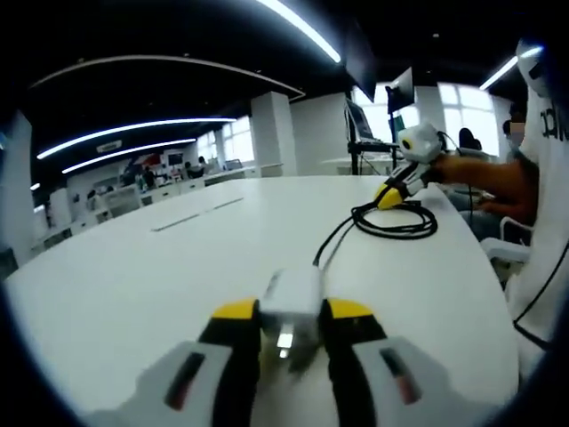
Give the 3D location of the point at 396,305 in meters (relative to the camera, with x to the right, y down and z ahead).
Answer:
(0.082, 0.070, 0.112)

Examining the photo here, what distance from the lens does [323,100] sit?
468.0cm

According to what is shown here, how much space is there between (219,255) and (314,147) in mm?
5541

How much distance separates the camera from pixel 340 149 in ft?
16.009

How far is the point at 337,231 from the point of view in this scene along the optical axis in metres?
0.257

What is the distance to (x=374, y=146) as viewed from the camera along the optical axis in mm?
778

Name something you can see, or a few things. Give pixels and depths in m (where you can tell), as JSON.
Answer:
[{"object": "white table", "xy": [133, 276], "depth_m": 0.181}, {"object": "white adapter", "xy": [291, 298], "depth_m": 0.092}, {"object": "black cable", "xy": [396, 222]}]

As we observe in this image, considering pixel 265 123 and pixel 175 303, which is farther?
pixel 265 123

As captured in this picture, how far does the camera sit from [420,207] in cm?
27.3

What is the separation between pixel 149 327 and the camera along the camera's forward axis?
10.4 centimetres

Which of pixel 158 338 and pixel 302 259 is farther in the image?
pixel 302 259

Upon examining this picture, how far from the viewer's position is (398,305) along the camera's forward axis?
11.1 cm

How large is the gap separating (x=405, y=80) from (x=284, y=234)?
1.703 meters

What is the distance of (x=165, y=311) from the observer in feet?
0.415

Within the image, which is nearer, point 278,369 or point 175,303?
point 278,369

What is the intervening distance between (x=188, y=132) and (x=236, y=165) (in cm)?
302.3

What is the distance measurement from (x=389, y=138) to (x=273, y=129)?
2901mm

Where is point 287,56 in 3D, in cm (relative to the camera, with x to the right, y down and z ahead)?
(-1.4, -291.5, 259.0)
